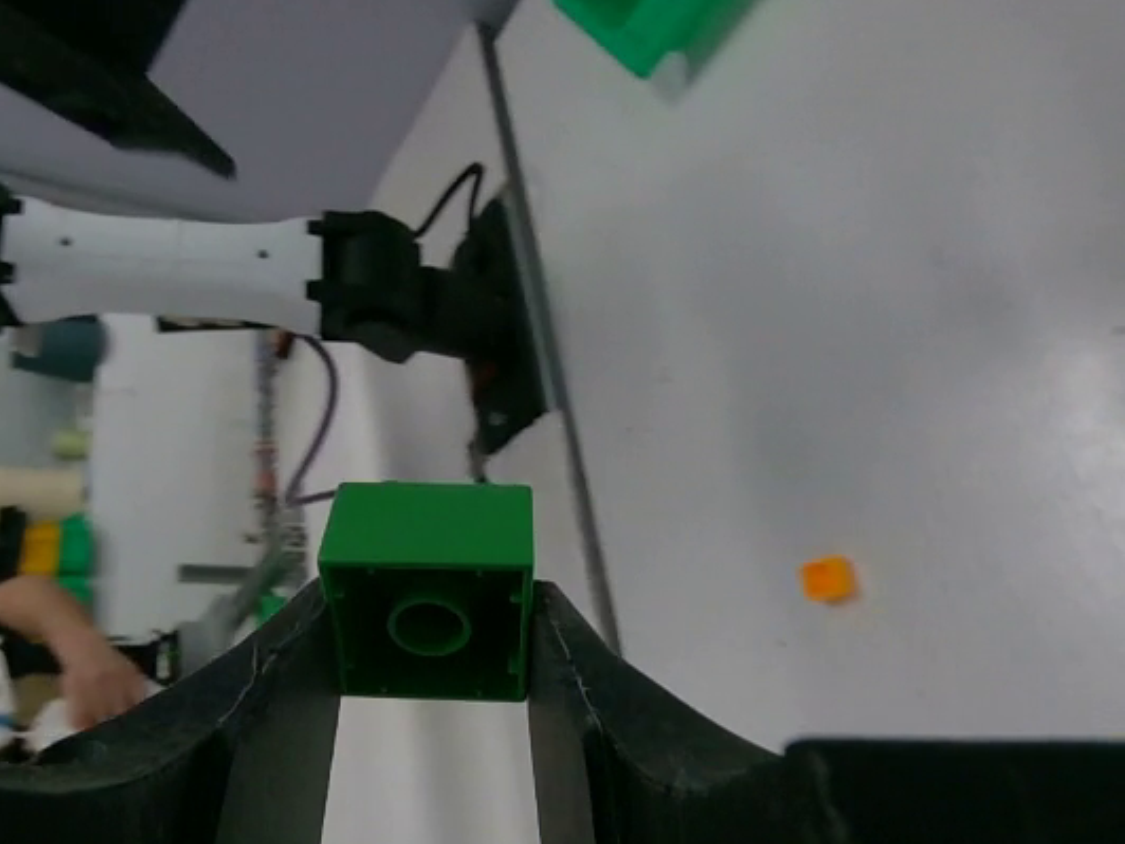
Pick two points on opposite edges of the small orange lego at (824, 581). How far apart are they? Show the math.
Actual span ≈ 2.2 cm
Opposite edges: (802, 586), (856, 575)
Span in the image = √((856 − 802)² + (586 − 575)²) = 55 px
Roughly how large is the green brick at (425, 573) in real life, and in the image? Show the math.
Actual span ≈ 3.6 cm
Opposite edges: (423, 696), (428, 484)
Span in the image = √((428 − 423)² + (696 − 484)²) = 212 px
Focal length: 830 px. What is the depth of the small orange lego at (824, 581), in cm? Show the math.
Distance = focal length × actual span ÷ span in the image = 830 × 2.2 ÷ 55 = 33.2 cm
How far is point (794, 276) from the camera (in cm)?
39.6
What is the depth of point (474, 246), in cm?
66.6
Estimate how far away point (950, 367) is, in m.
0.323
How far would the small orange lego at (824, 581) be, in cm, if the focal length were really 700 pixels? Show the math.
Distance = focal length × actual span ÷ span in the image = 700 × 2.2 ÷ 55 = 28.0 cm
